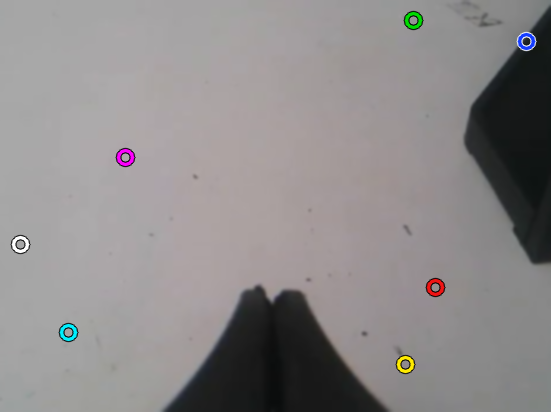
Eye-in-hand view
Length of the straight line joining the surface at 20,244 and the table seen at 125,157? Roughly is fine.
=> It comes to 96 millimetres.
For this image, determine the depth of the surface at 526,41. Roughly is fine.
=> Depth: 452 millimetres.
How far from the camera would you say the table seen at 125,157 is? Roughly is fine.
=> Approximately 408 millimetres.
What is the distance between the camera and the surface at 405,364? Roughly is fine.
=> The surface at 405,364 sits about 274 millimetres away.
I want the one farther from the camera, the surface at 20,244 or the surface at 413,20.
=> Probably the surface at 413,20.
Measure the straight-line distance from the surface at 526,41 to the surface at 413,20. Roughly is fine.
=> My estimate is 120 millimetres.
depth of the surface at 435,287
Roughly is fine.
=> I'd estimate 309 millimetres.
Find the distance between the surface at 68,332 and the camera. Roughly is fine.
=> Estimated at 297 millimetres.
